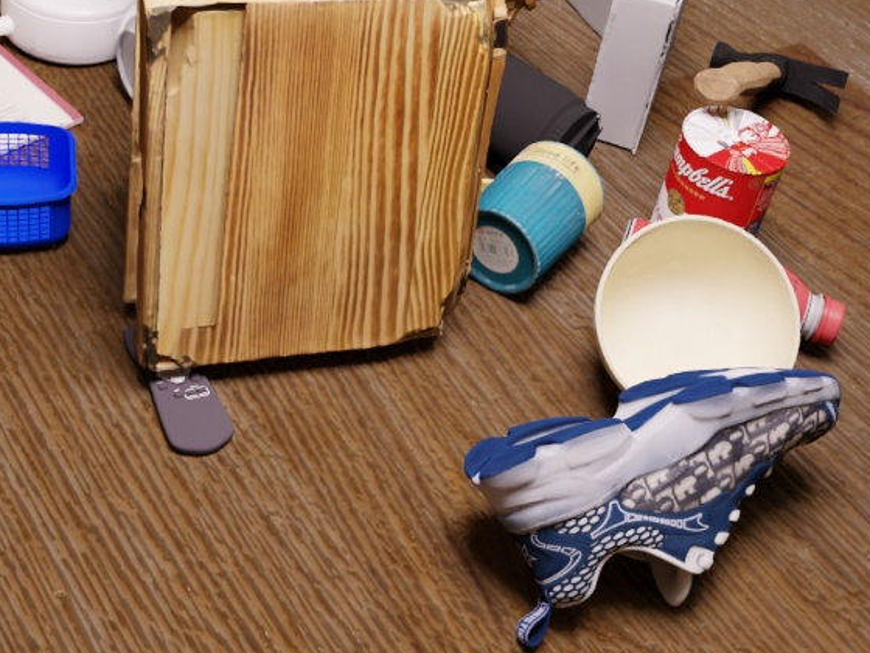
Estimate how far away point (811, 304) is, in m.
1.08
